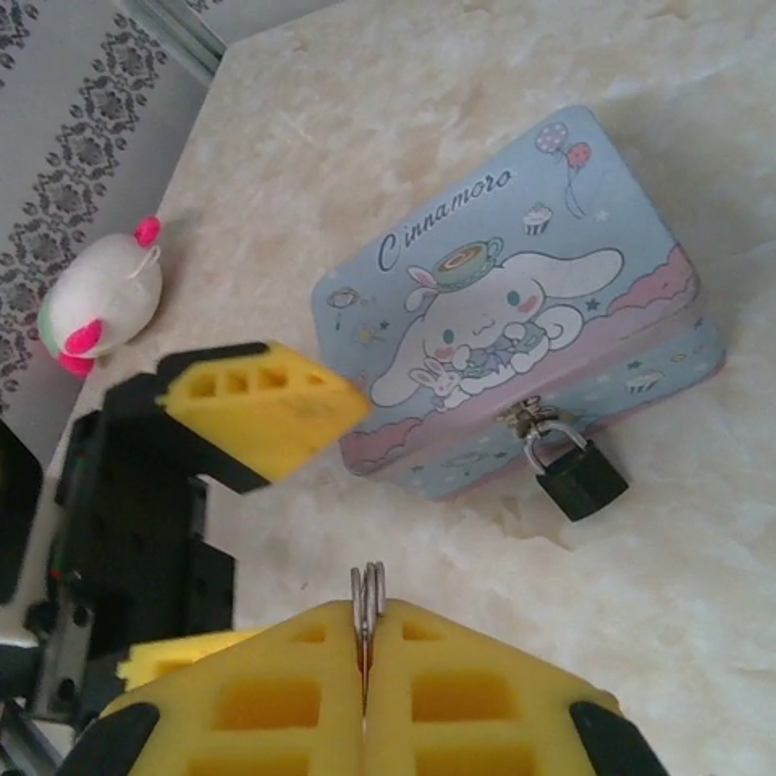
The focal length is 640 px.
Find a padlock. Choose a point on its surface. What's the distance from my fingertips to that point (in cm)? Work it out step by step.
Where the fingertips would meet: at (358, 635), depth ≈ 9.3 cm
Padlock: at (582, 480), depth ≈ 29.0 cm
Ahead = object depth - fingertip depth = 29.0 - 9.3 = 19.7 cm
Right of the fingertips ≈ 10.4 cm
Down from the fingertips ≈ 0.4 cm
Total distance = √(ahead² + right² + down²) = √(19.7² + 10.4² + 0.4²) = 22.3 cm
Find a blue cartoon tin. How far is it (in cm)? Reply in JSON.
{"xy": [539, 283], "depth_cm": 27.9}
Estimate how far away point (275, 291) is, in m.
0.52
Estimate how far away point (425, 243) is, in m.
0.33
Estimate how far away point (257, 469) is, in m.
0.23
